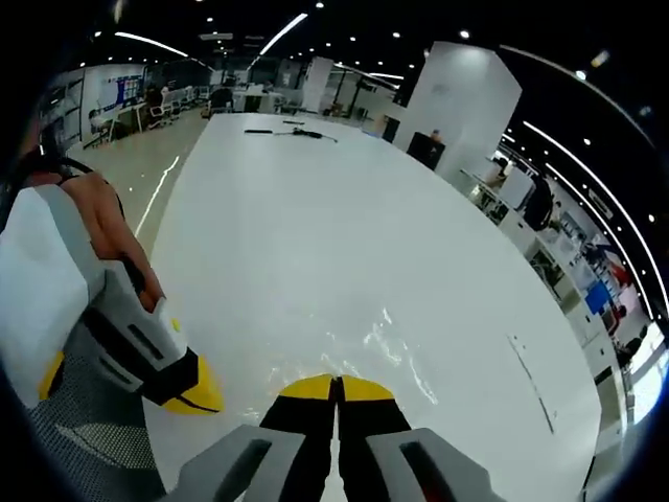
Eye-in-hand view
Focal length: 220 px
Distance of the surface at (207, 338) from the lens? Answer: 195 mm
Can you tell me which is farther away, the surface at (233, 322) or the surface at (382, 263)? Answer: the surface at (382, 263)
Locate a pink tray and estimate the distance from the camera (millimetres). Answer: not visible
Find a white table. Give the pixel, then the depth in millimetres. Answer: (313, 209), 417 mm
